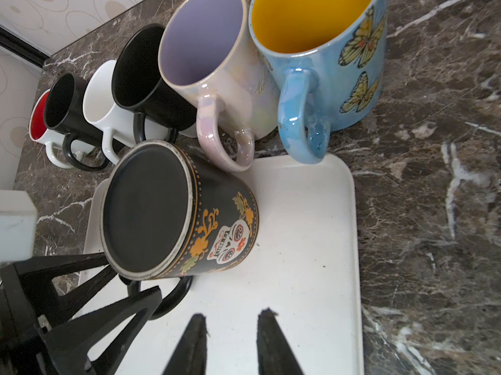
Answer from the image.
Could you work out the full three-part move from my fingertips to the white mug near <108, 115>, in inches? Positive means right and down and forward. [-5.6, -1.1, 9.1]
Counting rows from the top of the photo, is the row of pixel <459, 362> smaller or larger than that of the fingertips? larger
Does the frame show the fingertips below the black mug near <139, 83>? yep
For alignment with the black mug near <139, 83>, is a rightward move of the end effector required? nope
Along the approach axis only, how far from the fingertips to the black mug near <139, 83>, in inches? 9.9
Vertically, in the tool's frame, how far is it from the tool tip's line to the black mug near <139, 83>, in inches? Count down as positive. -2.4
